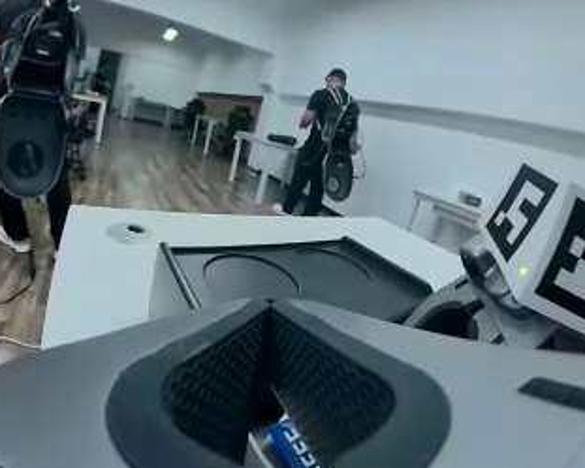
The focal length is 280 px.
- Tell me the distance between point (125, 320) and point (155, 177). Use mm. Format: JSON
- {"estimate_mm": 3191}
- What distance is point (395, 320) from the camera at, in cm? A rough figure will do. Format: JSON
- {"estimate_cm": 25}
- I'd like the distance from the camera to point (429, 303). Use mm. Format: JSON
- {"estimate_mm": 239}
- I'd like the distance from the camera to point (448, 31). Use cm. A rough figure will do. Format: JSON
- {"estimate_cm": 201}
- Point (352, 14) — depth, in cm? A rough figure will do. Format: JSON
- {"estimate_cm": 280}
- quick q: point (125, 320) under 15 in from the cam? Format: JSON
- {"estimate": true}
